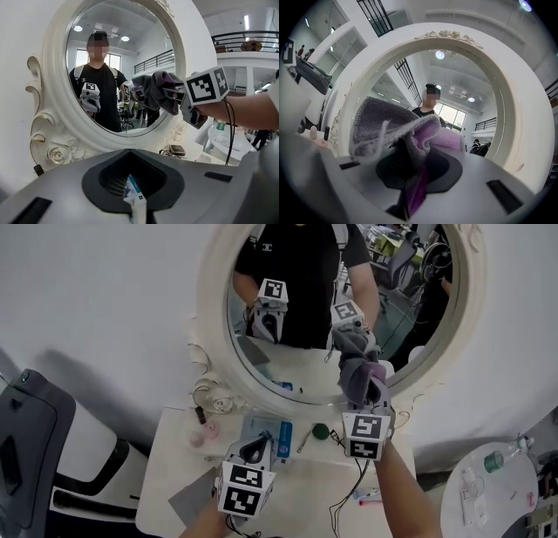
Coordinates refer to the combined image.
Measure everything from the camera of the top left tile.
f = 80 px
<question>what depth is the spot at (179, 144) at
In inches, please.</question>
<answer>16.9 inches</answer>
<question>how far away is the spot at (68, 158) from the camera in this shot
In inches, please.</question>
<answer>5.8 inches</answer>
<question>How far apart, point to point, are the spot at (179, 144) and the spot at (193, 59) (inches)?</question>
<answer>19.2 inches</answer>
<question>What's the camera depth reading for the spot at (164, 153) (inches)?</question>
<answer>13.1 inches</answer>
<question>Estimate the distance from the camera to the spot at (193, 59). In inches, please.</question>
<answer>15.6 inches</answer>
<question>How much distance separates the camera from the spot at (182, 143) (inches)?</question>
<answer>17.4 inches</answer>
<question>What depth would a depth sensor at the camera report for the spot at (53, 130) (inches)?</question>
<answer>5.2 inches</answer>
